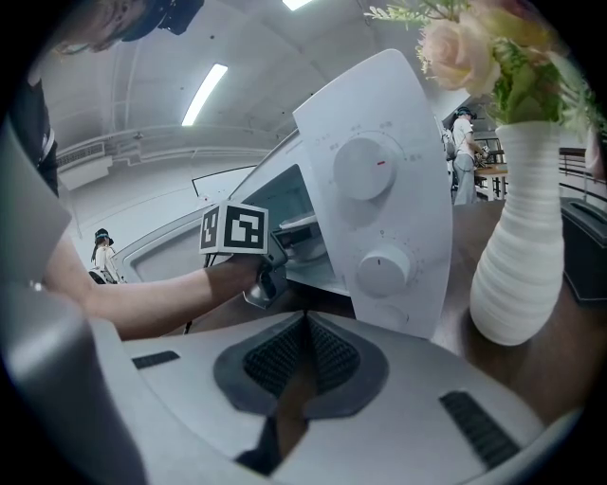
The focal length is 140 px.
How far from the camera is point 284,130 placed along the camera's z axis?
446.8 centimetres

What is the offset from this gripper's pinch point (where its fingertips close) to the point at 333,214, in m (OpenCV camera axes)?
(0.031, -0.078, 0.017)

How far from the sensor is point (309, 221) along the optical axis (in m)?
0.254

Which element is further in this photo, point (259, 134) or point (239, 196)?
point (259, 134)

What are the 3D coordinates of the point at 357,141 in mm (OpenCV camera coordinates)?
(29, -58, 69)

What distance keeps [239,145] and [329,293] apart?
14.906ft

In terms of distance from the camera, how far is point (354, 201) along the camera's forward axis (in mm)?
103

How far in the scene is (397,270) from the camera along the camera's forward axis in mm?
91

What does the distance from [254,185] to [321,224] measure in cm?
15.6

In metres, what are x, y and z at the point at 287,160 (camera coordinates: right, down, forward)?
(-0.024, -0.107, 0.170)

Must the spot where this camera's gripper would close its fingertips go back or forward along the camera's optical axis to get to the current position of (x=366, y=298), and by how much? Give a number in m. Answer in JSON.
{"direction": "forward", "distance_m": 0.033}

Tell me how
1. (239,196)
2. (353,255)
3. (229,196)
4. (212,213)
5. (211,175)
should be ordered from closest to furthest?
(353,255), (212,213), (239,196), (229,196), (211,175)

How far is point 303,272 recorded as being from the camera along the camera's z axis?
297mm

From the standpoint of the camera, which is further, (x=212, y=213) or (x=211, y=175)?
(x=211, y=175)

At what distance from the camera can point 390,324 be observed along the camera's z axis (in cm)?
13.1

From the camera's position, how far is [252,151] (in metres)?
3.648

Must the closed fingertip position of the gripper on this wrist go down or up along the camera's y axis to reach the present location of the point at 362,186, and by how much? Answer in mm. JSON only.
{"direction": "up", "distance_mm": 87}

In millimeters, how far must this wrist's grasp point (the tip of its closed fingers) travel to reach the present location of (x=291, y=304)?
179

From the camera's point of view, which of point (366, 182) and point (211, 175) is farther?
point (211, 175)

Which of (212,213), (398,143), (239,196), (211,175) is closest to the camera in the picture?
(398,143)

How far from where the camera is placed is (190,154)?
2.329 metres

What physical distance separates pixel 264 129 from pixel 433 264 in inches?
230.37

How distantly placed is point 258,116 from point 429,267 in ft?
17.136

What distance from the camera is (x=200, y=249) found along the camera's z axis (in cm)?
17.7

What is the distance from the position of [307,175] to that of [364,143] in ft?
0.334

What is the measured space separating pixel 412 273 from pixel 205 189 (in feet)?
7.311

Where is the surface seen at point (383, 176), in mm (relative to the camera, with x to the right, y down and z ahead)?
(43, -37, 70)
